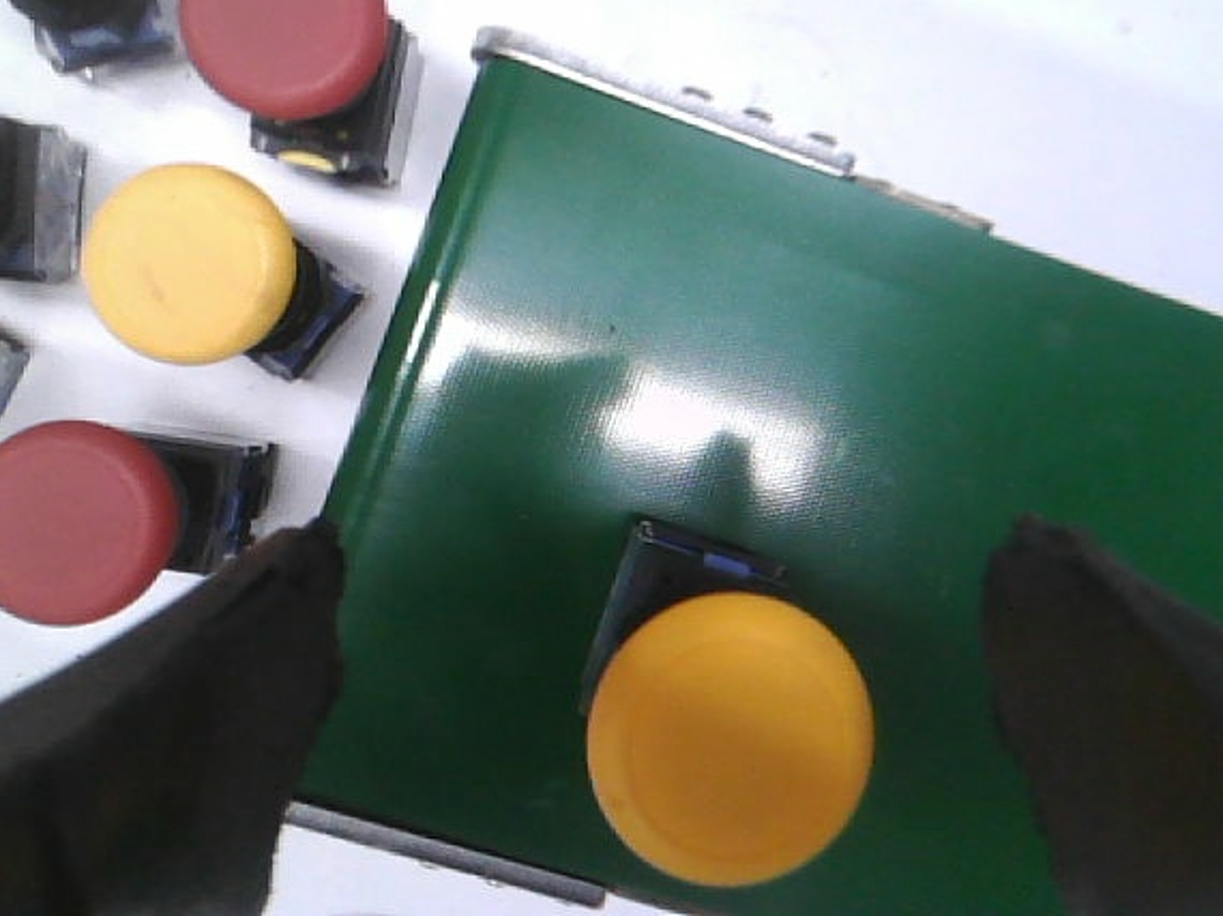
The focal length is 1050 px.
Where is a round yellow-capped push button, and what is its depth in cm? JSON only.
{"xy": [728, 721], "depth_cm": 16.2}
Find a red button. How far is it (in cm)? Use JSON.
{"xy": [80, 498], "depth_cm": 19.5}
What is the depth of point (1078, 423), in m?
0.221
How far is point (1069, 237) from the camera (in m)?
0.294
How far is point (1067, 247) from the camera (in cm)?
29.4
